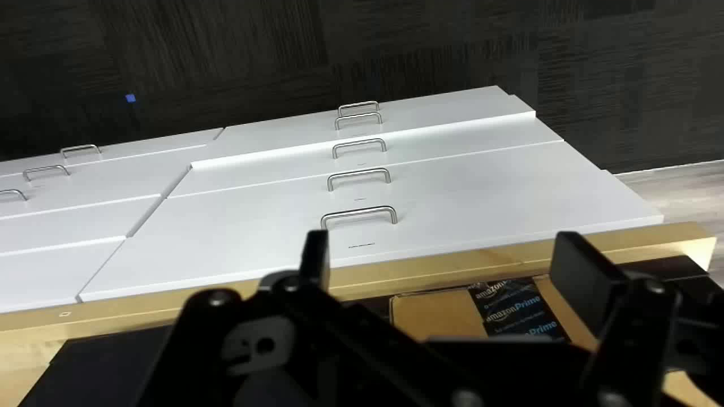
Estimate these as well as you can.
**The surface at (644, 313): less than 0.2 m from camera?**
yes

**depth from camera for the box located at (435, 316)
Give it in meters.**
roughly 0.420 m

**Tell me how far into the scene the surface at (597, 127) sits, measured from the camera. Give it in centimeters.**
roughly 138.3 cm

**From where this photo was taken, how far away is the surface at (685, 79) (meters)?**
roughly 1.307 m

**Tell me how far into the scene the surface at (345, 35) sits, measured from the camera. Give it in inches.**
roughly 47.8 in

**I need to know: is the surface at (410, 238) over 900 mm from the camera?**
no

